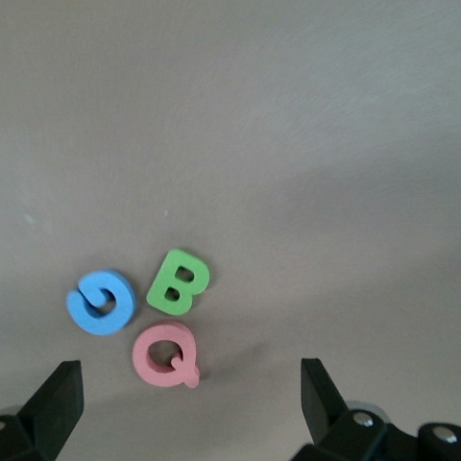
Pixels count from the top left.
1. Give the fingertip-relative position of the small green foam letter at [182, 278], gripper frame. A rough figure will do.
left 6 mm; up 33 mm; forward 31 mm
